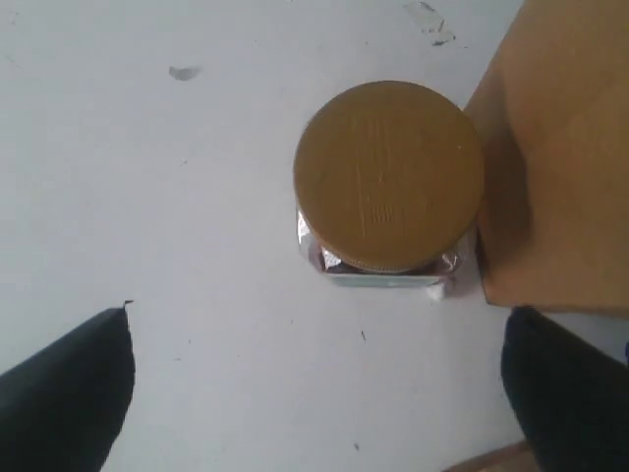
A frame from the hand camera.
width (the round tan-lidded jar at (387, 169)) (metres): 0.092
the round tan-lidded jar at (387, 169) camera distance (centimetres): 24.1
